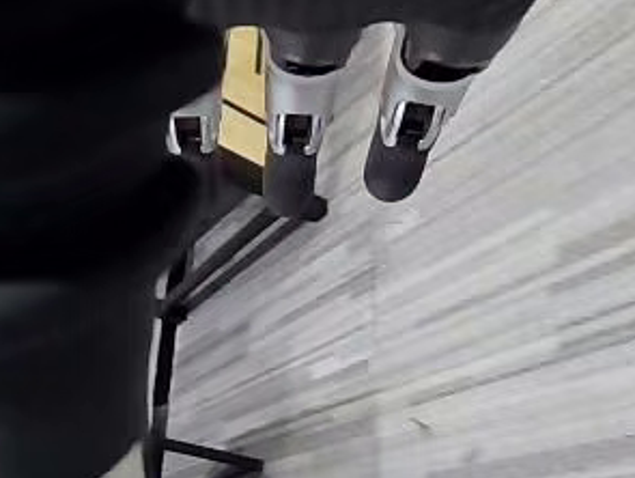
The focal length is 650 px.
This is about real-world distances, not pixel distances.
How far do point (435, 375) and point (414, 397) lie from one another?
4.3 cm

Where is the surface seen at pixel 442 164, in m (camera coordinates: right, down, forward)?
(0.176, -0.106, 1.028)

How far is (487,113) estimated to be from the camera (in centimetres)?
99.6

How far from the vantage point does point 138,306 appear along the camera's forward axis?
66 mm

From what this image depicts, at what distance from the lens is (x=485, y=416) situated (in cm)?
81.2

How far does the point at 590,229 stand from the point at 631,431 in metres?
0.228

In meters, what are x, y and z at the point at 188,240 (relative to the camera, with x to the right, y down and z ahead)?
(-0.014, 0.000, 0.069)

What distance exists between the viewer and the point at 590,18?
3.035 ft

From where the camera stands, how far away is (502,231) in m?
0.900

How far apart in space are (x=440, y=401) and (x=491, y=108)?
1.367ft

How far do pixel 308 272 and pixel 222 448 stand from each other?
0.369 m

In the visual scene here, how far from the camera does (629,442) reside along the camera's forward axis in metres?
0.693

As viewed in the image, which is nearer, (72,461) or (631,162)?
(72,461)

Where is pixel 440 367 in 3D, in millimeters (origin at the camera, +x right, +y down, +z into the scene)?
(156, 169, 889)

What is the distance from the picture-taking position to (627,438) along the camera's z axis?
695 mm

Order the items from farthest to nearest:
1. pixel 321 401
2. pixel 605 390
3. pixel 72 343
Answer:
pixel 321 401
pixel 605 390
pixel 72 343

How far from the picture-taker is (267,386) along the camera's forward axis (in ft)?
3.786

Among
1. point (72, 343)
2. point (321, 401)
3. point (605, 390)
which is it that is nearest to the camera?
point (72, 343)

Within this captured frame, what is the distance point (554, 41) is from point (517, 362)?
0.430 m

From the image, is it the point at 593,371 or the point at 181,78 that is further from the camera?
the point at 593,371

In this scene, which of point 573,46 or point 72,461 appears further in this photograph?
point 573,46

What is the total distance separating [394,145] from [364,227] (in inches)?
36.78

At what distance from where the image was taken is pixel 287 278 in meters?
1.225
